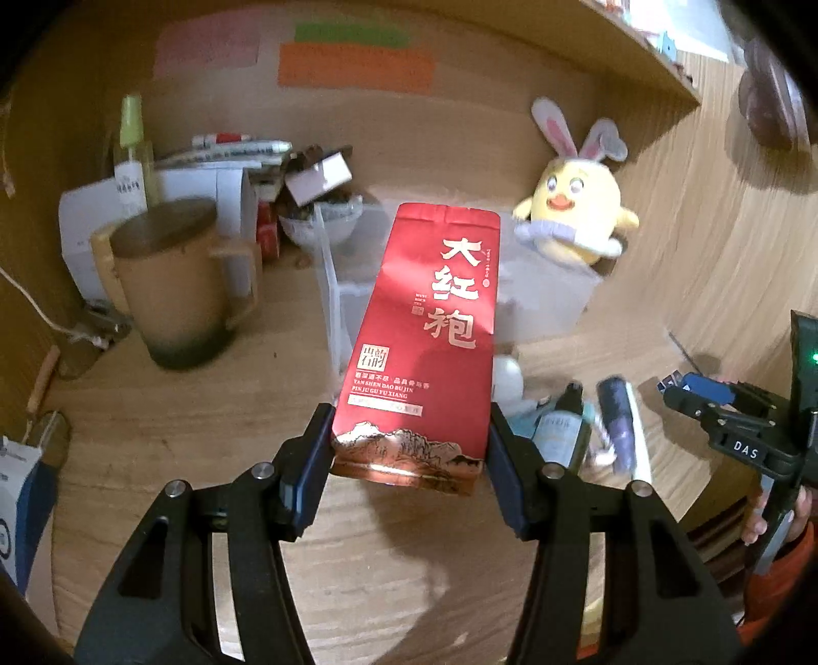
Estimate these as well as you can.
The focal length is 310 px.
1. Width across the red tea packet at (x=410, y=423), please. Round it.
roughly 0.05m
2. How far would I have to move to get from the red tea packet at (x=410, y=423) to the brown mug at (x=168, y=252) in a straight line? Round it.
roughly 0.18m
